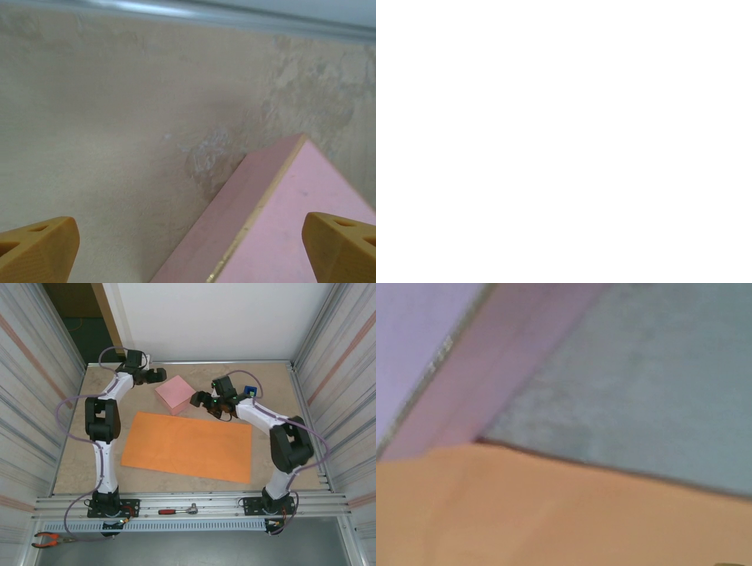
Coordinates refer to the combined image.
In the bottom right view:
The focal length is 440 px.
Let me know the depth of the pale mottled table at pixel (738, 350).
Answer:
I'd estimate 7.0 inches.
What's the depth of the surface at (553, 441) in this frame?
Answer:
I'd estimate 8.8 inches.
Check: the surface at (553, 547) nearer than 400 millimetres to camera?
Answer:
Yes
